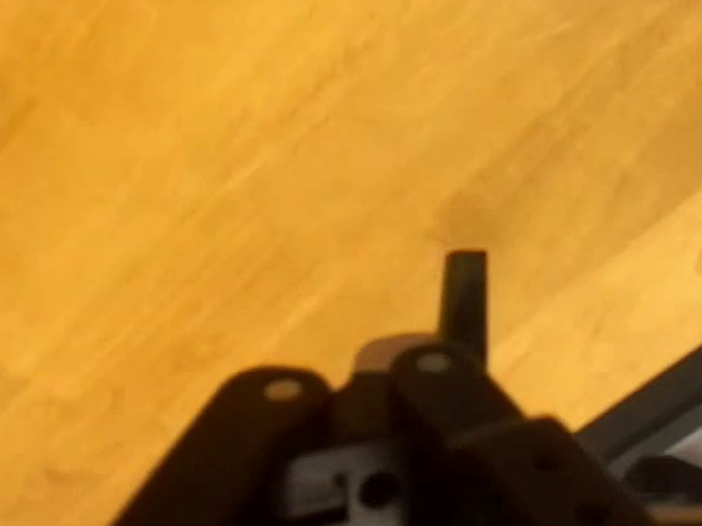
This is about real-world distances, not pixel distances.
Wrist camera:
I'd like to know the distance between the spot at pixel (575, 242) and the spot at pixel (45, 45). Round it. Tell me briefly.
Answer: Around 9 inches, point to point.
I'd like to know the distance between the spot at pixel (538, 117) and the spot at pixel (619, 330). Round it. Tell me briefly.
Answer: Around 5 inches, point to point.
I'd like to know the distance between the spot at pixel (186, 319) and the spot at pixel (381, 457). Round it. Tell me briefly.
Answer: Around 14 inches, point to point.
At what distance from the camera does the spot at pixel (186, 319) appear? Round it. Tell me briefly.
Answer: About 18 inches.
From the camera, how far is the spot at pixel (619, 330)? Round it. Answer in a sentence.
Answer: The depth is 17 inches.
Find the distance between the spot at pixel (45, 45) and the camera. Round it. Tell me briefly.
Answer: Close to 15 inches.
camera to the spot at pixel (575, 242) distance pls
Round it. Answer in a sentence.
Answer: It's 16 inches away.
